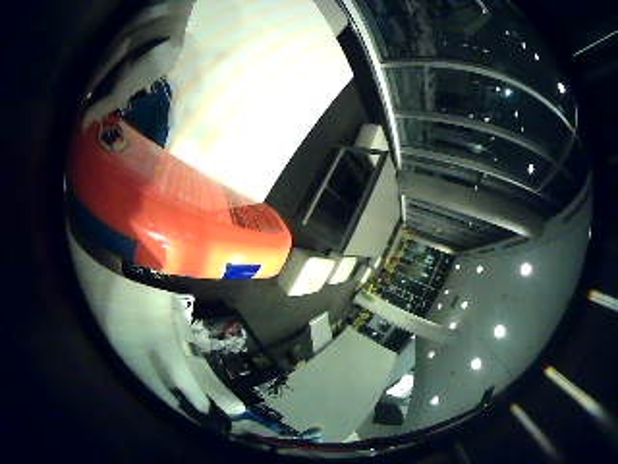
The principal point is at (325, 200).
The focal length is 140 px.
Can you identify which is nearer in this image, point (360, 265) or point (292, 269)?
point (292, 269)

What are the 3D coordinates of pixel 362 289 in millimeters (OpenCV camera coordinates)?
(1275, 3613, 4657)

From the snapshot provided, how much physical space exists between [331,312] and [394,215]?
3314 mm

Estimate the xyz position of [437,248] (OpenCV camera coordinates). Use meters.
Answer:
(4.889, 2.587, 5.273)

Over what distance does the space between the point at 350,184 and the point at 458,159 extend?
7.834 feet

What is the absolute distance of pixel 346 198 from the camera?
214.4 cm

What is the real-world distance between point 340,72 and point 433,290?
7928 millimetres

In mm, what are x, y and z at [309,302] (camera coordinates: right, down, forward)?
(-315, 2046, 2253)

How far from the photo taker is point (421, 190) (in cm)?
303.2

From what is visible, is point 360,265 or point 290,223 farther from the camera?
point 360,265

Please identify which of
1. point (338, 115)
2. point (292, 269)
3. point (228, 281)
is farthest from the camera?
point (338, 115)

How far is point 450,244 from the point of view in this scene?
500.2 cm

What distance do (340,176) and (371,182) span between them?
25.28 inches

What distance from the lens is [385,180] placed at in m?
1.437

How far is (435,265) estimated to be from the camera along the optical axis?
521.9cm

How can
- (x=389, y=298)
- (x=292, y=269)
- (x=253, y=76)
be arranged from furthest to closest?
1. (x=389, y=298)
2. (x=292, y=269)
3. (x=253, y=76)

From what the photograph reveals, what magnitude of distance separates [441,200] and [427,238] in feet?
13.642

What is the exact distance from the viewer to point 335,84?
53.6cm

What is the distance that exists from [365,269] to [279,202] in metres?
3.532

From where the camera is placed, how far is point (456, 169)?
2.615 meters

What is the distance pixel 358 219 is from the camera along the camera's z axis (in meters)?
1.178

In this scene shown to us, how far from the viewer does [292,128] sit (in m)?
0.455

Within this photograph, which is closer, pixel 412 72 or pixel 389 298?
pixel 412 72
